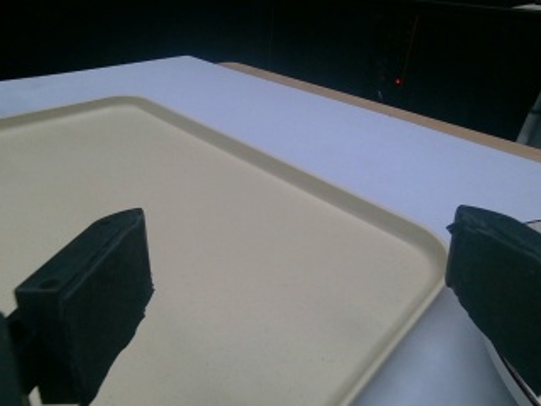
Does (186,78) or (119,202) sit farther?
(186,78)

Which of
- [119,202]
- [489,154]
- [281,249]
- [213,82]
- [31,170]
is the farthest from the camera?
[213,82]

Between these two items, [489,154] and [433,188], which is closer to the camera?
[433,188]

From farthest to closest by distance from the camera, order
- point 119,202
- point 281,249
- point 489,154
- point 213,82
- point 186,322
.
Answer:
1. point 213,82
2. point 489,154
3. point 119,202
4. point 281,249
5. point 186,322

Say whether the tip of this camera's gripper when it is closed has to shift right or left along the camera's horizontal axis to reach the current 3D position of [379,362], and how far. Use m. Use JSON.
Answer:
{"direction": "right", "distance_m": 0.037}

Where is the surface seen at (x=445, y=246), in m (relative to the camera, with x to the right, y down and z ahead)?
(0.101, 0.025, 0.213)

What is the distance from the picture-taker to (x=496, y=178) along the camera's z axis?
317mm

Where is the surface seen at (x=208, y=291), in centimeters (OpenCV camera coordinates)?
(-3.2, 4.6, 18.9)

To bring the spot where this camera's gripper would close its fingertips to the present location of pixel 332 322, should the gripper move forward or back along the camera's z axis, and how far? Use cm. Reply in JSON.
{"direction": "forward", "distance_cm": 6.6}

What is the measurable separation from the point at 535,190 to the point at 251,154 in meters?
0.235

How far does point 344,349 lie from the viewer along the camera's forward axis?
166 mm

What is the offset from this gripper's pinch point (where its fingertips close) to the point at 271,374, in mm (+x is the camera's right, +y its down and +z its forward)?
(-7, 66, 41)

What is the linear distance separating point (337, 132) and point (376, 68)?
1.427 meters

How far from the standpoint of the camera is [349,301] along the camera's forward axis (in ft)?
0.617

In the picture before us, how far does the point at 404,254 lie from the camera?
220 mm

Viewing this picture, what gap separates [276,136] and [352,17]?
4.219 feet

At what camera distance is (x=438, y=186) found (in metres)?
0.299

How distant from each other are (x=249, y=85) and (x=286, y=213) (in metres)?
0.321

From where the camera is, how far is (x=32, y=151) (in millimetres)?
310

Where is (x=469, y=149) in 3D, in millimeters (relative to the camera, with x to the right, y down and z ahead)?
(197, -53, 364)

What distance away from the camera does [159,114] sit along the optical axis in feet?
1.265

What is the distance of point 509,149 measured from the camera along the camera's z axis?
16.36 inches

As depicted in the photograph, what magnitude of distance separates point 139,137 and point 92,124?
0.063m

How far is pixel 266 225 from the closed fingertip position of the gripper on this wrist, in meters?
0.127

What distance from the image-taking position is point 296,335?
17.0 centimetres

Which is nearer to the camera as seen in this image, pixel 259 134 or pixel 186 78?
pixel 259 134

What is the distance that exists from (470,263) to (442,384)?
0.318 ft
